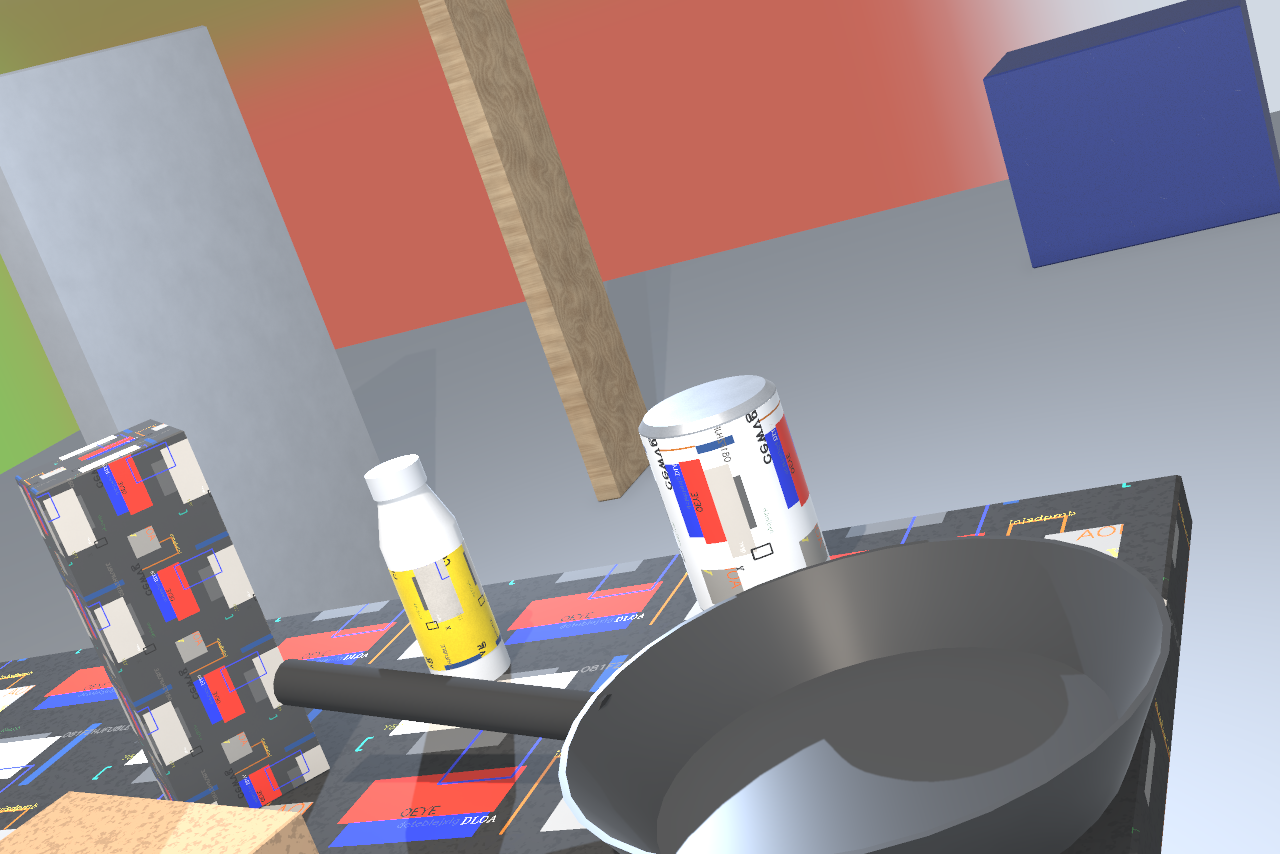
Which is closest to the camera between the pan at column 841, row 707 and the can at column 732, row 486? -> The pan.
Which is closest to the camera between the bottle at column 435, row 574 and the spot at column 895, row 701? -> The spot at column 895, row 701.
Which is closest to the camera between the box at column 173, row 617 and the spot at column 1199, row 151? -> The box at column 173, row 617.
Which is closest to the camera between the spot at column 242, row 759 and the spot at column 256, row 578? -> The spot at column 242, row 759.
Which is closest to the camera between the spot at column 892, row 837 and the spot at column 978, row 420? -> The spot at column 892, row 837.
